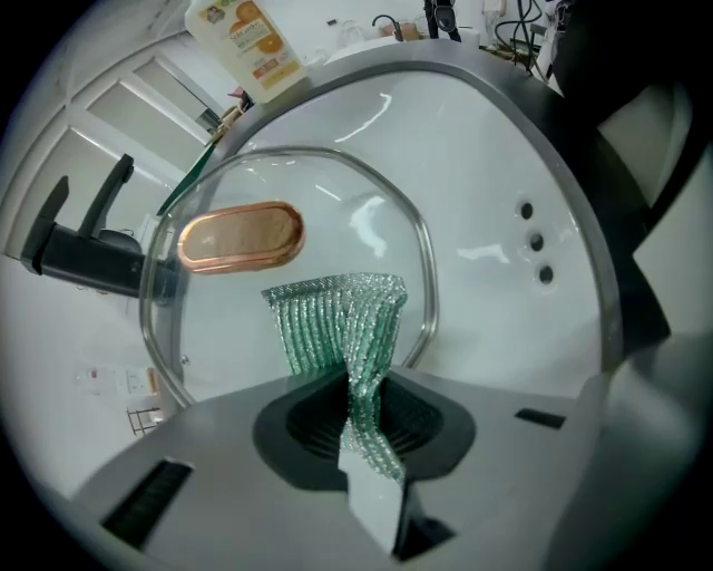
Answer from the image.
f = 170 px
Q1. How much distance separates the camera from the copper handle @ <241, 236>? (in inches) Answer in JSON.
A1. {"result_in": 3}

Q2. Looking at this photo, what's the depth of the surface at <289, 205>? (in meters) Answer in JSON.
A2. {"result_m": 0.08}

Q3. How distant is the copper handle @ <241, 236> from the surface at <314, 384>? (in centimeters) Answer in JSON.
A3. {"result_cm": 8}

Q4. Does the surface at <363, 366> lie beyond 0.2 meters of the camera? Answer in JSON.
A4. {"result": false}

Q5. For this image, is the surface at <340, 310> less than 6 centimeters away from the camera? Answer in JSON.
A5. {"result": false}

